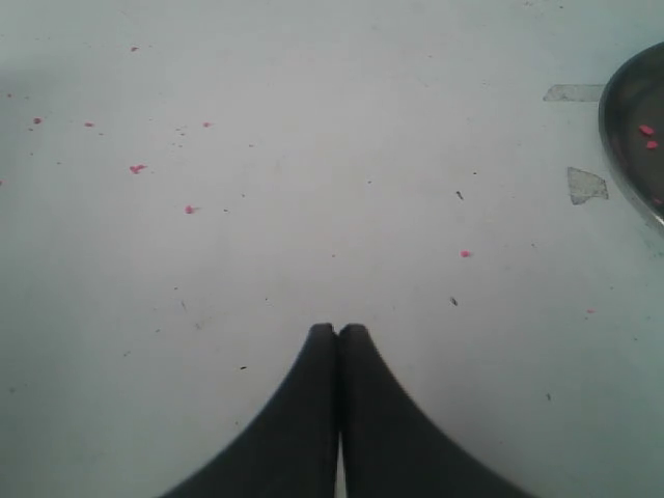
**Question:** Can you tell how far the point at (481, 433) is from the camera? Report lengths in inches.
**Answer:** 8.9

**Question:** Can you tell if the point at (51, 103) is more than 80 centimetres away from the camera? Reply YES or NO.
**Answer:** NO

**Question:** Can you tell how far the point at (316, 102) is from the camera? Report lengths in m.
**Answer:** 0.387

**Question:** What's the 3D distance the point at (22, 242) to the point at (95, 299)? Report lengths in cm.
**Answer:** 7.6

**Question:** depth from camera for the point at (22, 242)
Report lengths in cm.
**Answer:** 32.7

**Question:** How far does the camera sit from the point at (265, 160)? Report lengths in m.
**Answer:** 0.349

